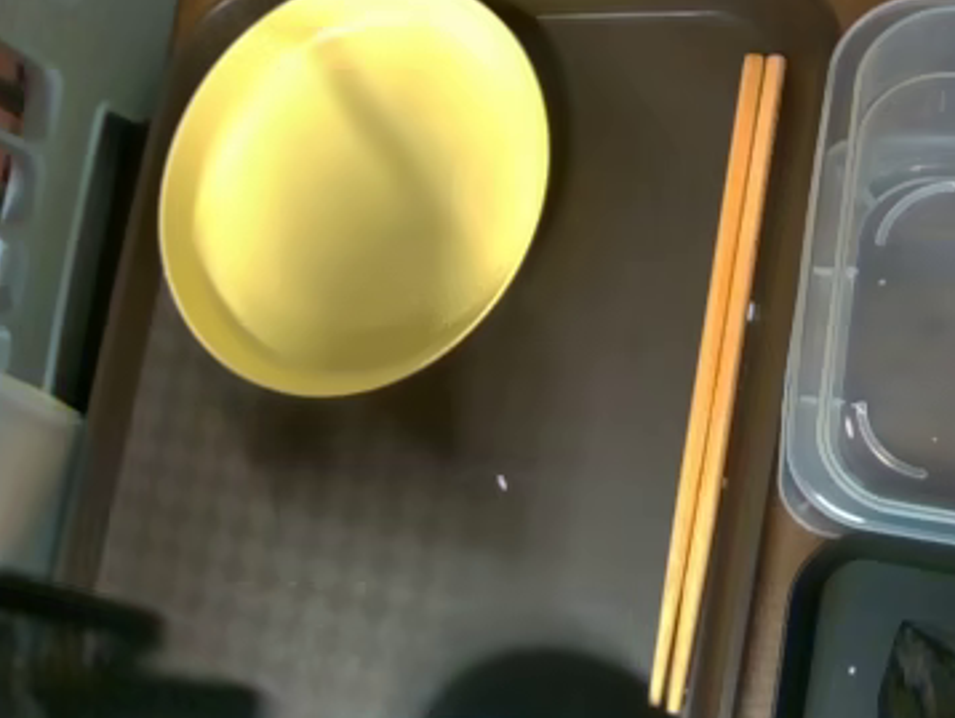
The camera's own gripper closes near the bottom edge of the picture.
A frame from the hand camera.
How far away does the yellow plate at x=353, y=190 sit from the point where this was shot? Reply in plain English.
Somewhere near 384 mm.
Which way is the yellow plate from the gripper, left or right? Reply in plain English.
Left, as far as I can tell.
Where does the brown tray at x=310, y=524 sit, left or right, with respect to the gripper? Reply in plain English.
Confirmed: left.
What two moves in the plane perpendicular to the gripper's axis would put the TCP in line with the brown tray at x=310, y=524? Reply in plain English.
It's 58 mm left and 139 mm down.
